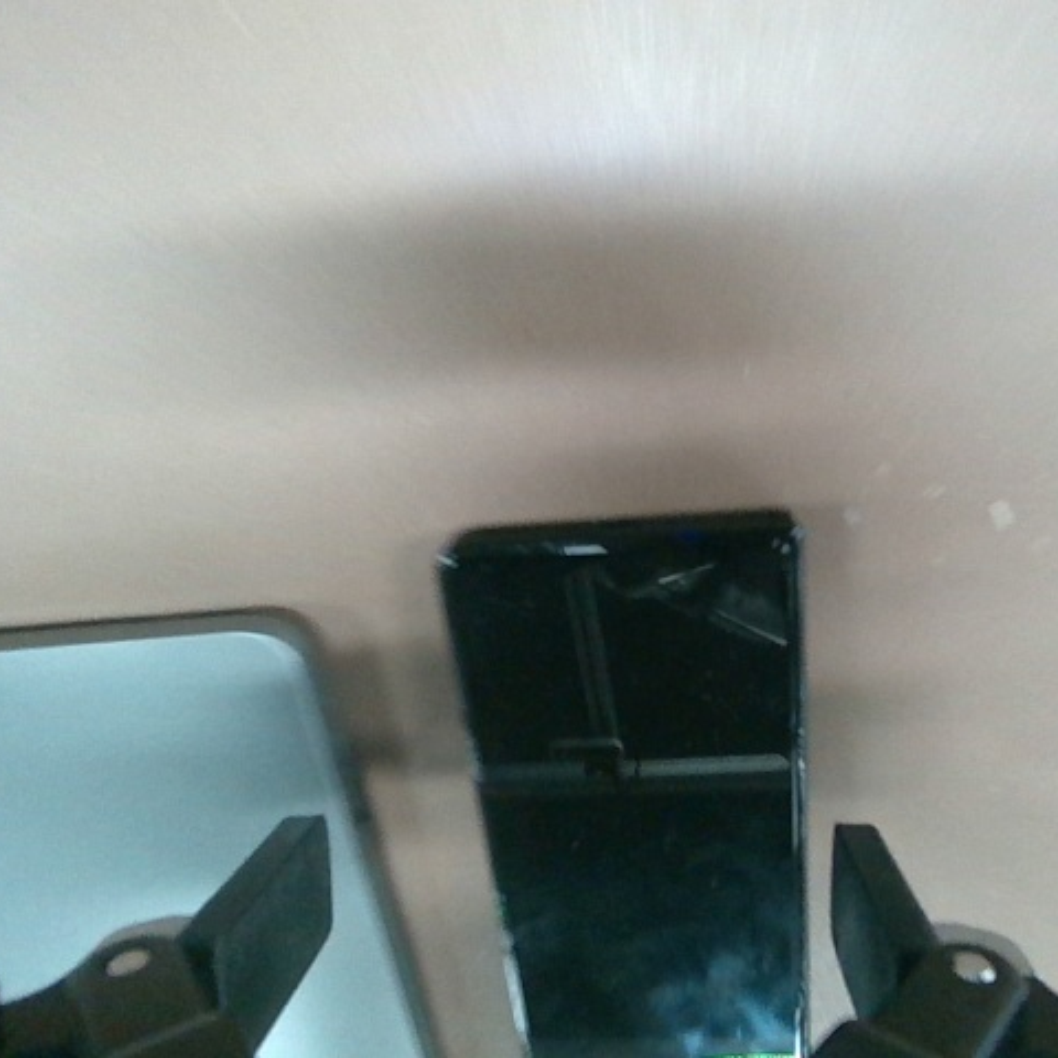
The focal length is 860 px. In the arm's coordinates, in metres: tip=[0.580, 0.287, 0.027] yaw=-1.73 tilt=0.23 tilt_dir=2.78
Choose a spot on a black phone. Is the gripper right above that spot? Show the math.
Black phone: at (631, 774)
Spot straight below the gripper: (599, 784)
Gap right in the picture ≈ 0.007 m
Gap up in the picture ≈ 0.002 m
Picture right, in the arm's axes = (cos(yaw), sin(yaw)) = (cos(-1.73), sin(-1.73)) = (-0.159, -0.987)
Picture up, in the arm's axes = (-sin(yaw), cos(yaw)) = (0.987, -0.159)
Move = gap right · picture right + gap up · picture up = 0.007 · (-0.159, -0.987) + 0.002 · (0.987, -0.159) = (0.001, -0.007) m
Goal = tip + move = (0.580, 0.287) + (0.001, -0.007) = (0.581, 0.280) m
Length of the move = √(0.001² + (-0.007)²) = 0.007 m
Lined up (within 0.02 m)? 0.007 < 0.02, so yes
